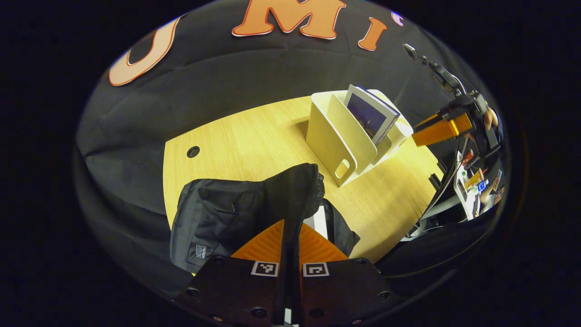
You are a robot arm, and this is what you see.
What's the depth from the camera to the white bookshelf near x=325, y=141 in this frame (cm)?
39.6
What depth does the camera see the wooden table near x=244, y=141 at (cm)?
49.7
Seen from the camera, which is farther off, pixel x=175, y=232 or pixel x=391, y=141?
pixel x=391, y=141
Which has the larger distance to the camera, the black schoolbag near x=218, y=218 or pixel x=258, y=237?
black schoolbag near x=218, y=218
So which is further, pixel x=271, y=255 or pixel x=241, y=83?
pixel x=241, y=83
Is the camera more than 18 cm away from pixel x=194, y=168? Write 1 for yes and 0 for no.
1
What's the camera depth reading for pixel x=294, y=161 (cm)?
46.3
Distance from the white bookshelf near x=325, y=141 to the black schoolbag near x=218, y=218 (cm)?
36.5
